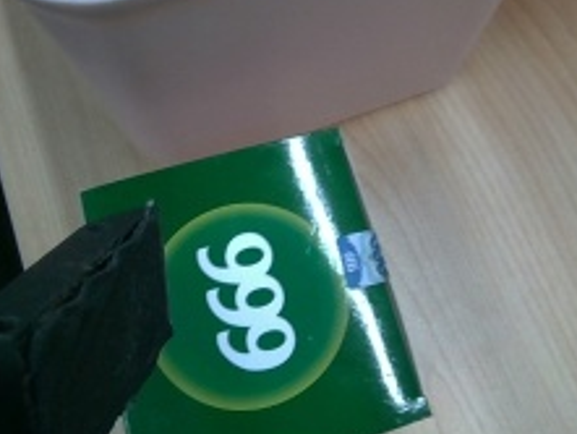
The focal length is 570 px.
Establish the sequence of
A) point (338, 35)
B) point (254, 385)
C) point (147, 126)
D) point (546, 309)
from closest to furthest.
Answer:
point (254, 385), point (338, 35), point (147, 126), point (546, 309)

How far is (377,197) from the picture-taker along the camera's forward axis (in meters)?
0.240

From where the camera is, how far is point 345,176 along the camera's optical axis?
162 mm

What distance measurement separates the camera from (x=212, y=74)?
17.3 cm

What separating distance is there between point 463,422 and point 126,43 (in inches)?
7.03

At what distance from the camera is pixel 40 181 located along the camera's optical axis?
243 mm

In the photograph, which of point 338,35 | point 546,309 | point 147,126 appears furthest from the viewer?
point 546,309

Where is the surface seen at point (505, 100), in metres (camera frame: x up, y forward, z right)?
(0.054, 0.251, 0.101)

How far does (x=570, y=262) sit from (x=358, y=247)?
126 millimetres

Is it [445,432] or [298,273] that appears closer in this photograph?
[298,273]

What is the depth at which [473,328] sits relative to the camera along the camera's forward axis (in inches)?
8.89

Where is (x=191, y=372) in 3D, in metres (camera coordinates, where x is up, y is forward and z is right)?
(-0.039, 0.150, -0.024)

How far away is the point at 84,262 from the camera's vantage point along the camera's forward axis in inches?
3.05

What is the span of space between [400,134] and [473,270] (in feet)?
0.221

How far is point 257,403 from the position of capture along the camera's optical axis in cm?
14.7

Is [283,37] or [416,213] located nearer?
[283,37]

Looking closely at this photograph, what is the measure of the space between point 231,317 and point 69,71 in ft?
0.515

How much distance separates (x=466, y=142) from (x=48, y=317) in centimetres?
21.3

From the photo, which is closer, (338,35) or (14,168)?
(338,35)

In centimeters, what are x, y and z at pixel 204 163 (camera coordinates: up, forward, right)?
(1.5, 16.4, -2.3)

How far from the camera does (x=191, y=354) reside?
151 mm

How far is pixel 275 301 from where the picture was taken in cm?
15.4

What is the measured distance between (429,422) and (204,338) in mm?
111
